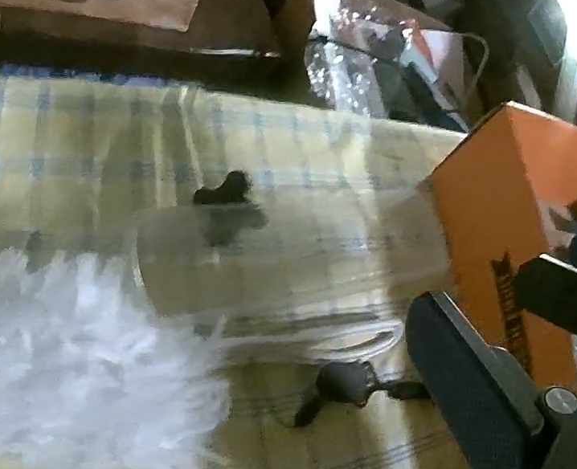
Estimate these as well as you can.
> camera to the point at [444, 27] distance pls
(in cm) Tell me briefly.
About 80.9 cm from the camera.
> dist the point at [99, 43] to the point at [389, 224]? (in cm) Tell me briefly.
~41.8 cm
> Who's farther from the camera here, the point at [147, 429] or the point at [520, 119]? Answer in a sentence.
The point at [520, 119] is deeper.
> Depth of the point at [389, 224] from the viewer? (in cm) Tell me briefly.
About 35.1 cm.
> What's the camera's distance to the point at [261, 293]? (in cm) Tell me briefly.
Looks like 28.4 cm.
> So how far is the point at [147, 429] from the point at [444, 27]? (in cm) Tell me briefly.
Straight line: 83.6 cm.
> From the point at [261, 293], how far is the point at [72, 355]? (in cm) Tell me briefly.
Roughly 13.2 cm.
